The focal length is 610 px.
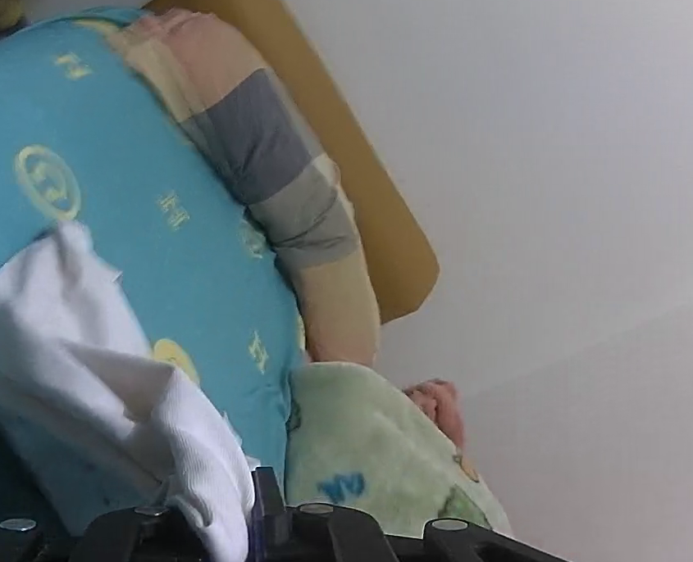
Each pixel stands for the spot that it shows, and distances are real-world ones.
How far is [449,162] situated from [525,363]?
1.830ft

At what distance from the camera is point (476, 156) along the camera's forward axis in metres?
1.296

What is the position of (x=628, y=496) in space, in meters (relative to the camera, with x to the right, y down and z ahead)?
(0.584, 0.410, 1.082)

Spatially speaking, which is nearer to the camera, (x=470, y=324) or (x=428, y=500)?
(x=428, y=500)

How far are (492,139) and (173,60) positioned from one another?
0.765 m

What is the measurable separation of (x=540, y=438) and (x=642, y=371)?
308mm

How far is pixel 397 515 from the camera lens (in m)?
0.625

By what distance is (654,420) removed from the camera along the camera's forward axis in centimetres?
121.0

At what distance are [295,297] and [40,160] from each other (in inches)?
19.84

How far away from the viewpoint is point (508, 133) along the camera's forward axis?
1274mm

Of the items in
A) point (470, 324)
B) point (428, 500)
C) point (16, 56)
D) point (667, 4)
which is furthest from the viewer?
point (470, 324)

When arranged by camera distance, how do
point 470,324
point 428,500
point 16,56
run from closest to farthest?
1. point 16,56
2. point 428,500
3. point 470,324

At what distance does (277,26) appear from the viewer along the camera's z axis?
1.058 meters

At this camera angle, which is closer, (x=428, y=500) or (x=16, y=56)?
(x=16, y=56)

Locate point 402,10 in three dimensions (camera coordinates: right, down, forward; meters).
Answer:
(0.131, -0.552, 1.163)

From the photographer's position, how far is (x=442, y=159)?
4.252 ft

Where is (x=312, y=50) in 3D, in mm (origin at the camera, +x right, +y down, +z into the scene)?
(-53, -445, 1121)

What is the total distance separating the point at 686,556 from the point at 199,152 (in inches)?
41.69

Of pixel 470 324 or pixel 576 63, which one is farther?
pixel 470 324

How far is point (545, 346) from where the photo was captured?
1.496 meters

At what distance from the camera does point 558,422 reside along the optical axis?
1.357m

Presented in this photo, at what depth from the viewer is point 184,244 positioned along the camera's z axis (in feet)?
2.130

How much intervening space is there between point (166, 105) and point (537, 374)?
1.162 metres
